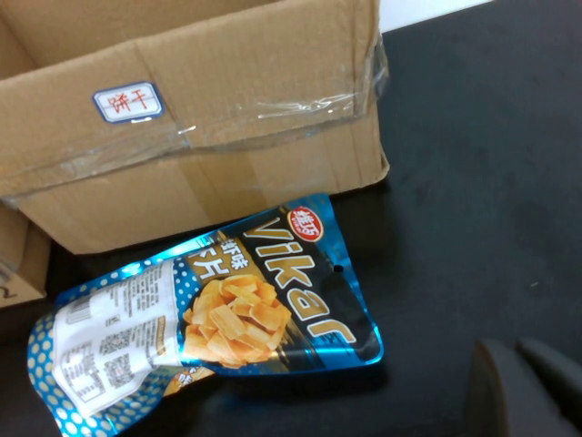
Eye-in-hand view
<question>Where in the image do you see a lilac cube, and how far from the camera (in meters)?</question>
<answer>I can't see the lilac cube here.</answer>
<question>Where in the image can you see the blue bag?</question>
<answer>[209, 319]</answer>
